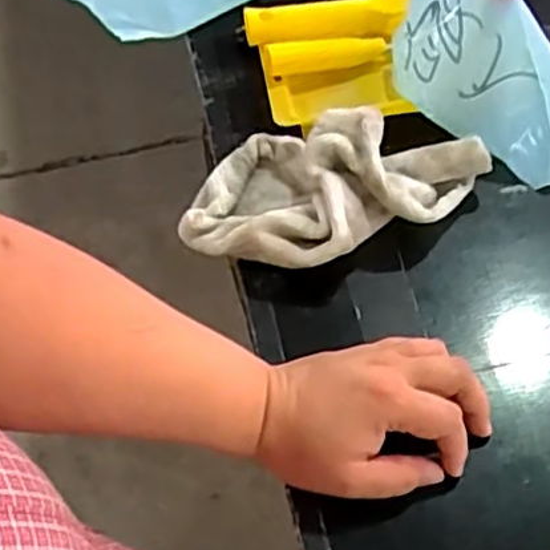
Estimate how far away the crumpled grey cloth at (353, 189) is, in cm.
53.7
